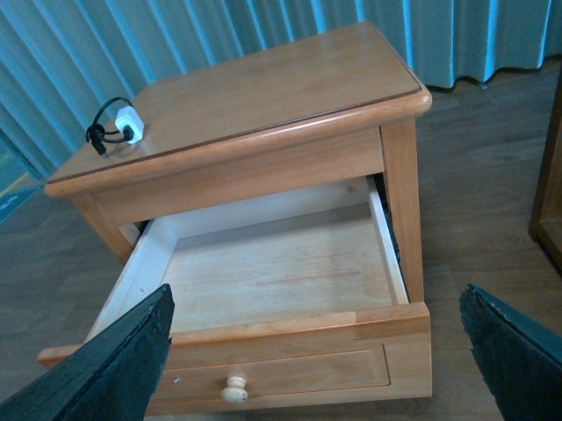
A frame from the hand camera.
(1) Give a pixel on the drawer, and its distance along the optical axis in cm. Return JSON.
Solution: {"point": [290, 337], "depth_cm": 28.8}
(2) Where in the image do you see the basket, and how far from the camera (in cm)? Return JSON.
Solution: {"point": null, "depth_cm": null}
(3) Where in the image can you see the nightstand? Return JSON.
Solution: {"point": [264, 88]}
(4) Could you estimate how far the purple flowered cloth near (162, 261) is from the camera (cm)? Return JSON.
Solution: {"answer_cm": null}
